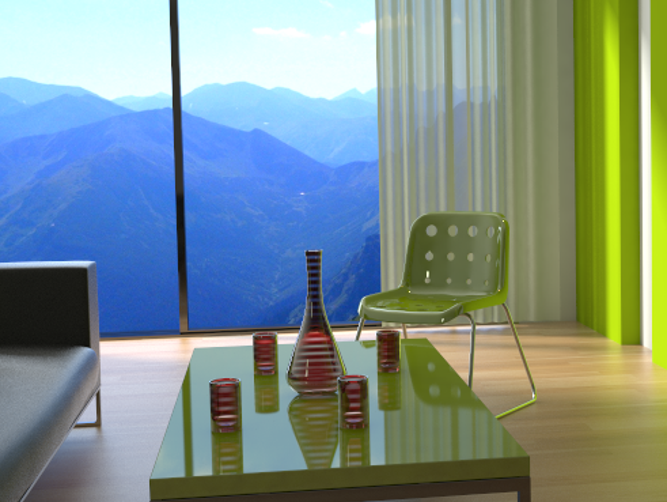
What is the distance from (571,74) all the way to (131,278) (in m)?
7.09

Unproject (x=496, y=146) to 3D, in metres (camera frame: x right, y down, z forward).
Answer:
(0.91, -0.58, 6.65)

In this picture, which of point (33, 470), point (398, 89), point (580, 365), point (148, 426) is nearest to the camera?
point (33, 470)

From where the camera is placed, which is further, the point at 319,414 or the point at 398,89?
the point at 398,89

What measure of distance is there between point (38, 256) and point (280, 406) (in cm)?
981

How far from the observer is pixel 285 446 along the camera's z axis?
9.14 ft

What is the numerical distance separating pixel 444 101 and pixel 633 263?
1.41 metres

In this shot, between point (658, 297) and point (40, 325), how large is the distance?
2.71m

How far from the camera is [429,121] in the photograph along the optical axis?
6643 mm

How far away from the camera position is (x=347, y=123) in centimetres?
1287

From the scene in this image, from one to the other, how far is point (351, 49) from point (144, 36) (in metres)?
2.12

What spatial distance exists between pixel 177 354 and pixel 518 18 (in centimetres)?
259

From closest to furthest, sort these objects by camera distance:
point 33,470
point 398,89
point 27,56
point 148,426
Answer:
point 33,470
point 148,426
point 398,89
point 27,56

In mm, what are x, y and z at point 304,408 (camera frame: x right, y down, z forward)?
(-72, 411, 3186)

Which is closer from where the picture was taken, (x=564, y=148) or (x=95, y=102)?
(x=564, y=148)

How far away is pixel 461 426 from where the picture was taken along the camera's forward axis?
2.91 metres

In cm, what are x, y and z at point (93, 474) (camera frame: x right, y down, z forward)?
(-76, 71, 397)

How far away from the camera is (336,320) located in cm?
1306

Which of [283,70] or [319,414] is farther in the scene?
[283,70]

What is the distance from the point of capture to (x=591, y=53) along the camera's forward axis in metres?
6.40

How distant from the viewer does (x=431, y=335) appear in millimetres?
6552

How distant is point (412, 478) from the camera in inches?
102

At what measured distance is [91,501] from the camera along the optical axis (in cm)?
366
